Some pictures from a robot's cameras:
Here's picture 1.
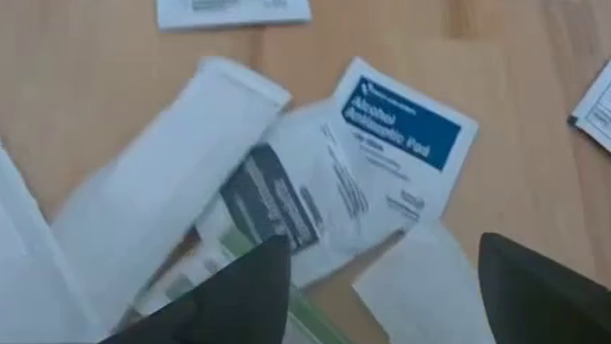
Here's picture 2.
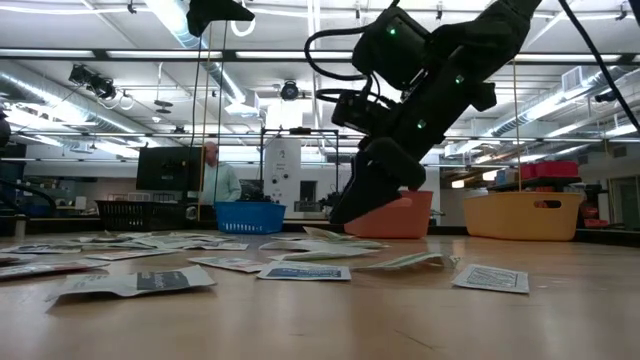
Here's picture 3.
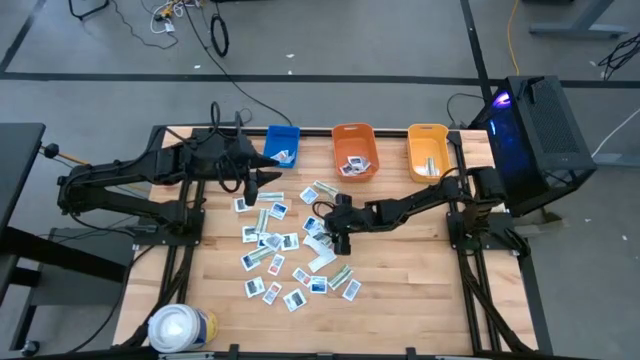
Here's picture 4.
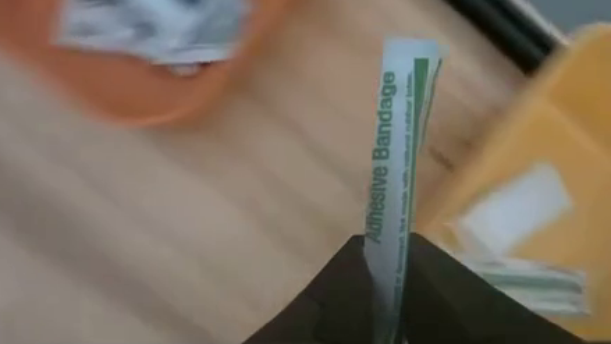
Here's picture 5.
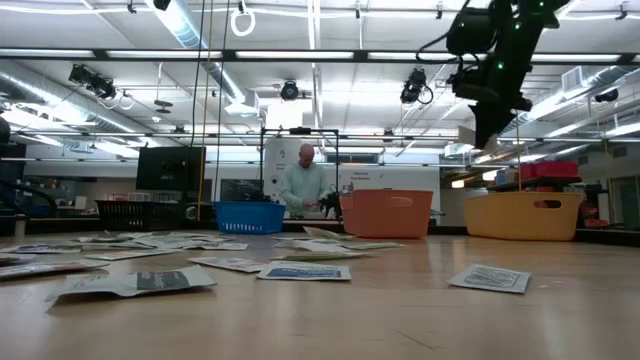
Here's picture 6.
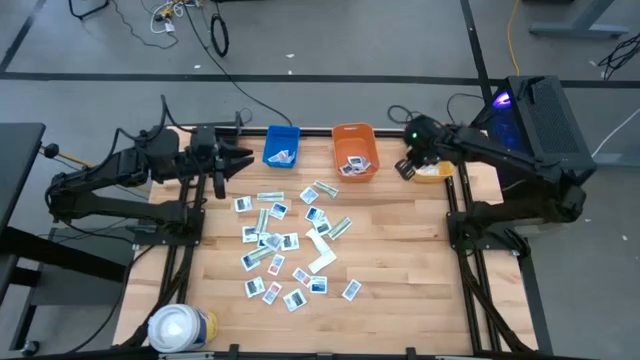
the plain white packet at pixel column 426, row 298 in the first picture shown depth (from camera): 132 mm
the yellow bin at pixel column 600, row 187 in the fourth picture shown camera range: 273 mm
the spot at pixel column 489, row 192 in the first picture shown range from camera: 147 mm
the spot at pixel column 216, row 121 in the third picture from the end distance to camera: 268 mm
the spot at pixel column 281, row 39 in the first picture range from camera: 161 mm
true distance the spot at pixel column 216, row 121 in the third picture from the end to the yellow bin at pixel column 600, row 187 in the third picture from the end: 244 mm
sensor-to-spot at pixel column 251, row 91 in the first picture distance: 152 mm
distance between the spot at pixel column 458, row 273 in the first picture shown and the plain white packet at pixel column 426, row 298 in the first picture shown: 13 mm
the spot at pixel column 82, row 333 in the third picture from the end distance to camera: 252 mm
